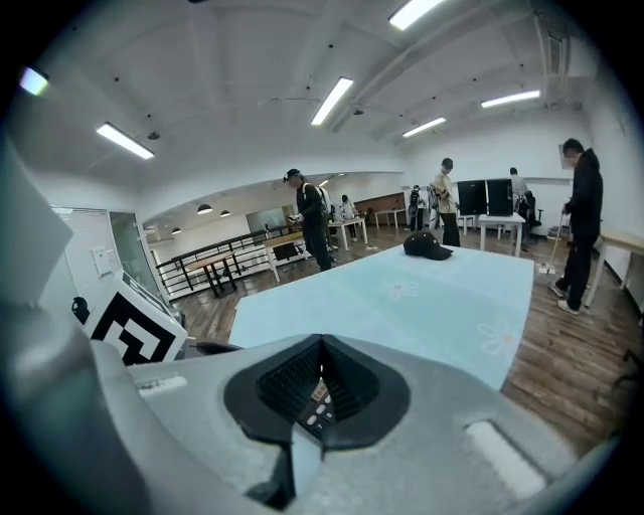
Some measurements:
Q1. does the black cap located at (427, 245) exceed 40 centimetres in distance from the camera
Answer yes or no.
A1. Yes

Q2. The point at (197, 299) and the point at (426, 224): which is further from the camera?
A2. The point at (426, 224)

